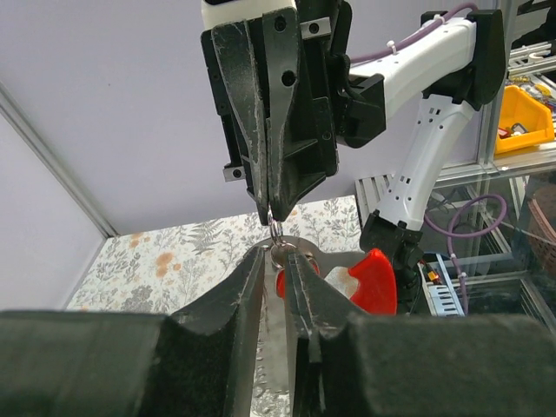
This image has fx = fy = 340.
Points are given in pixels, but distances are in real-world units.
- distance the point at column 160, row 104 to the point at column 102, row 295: 0.464m
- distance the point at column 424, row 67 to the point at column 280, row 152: 0.304m
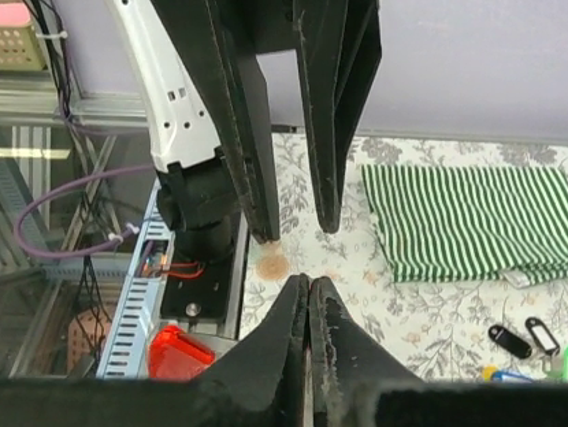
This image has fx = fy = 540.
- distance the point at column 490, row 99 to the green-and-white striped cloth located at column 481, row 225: 0.261m
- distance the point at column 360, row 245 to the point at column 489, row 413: 0.619m
